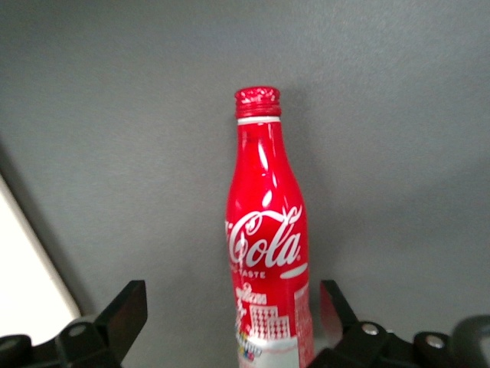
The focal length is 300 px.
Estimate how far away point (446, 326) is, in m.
0.210
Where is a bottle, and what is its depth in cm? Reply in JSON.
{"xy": [265, 238], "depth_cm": 15.3}
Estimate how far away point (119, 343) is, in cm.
11.1
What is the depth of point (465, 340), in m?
0.204
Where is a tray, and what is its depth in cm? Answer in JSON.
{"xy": [20, 268], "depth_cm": 23.9}
